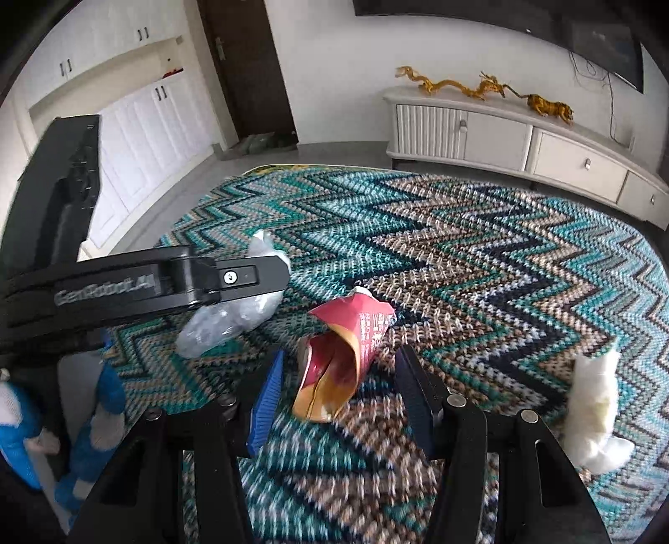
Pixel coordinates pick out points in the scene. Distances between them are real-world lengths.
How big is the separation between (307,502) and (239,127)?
2.671 metres

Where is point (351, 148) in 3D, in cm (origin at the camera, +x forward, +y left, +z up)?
(128.7, -6.7, 75.0)

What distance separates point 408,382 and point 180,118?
2.495 meters

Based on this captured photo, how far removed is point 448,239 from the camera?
6.55 inches

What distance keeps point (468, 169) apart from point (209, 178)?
1.688 meters

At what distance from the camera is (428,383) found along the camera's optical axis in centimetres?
8.6

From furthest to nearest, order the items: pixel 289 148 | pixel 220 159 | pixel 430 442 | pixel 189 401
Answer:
pixel 220 159 → pixel 289 148 → pixel 189 401 → pixel 430 442

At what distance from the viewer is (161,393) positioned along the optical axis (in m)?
0.125

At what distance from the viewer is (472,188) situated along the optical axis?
0.199m

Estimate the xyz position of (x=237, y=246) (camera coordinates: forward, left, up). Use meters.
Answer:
(0.200, 0.084, 0.031)

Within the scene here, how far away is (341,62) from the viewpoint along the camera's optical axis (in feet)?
3.046

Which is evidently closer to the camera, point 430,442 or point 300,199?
point 430,442

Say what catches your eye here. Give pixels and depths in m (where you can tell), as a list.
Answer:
- white crumpled tissue (594, 410)
- white low cabinet (523, 142): 0.735 m
- red snack wrapper (343, 356): 0.121 m

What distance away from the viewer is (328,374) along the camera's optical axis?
0.384 ft

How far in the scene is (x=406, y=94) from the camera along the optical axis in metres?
0.825

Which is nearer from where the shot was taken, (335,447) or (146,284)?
(146,284)

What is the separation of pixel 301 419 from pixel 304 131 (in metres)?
1.592

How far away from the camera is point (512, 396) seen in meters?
0.097
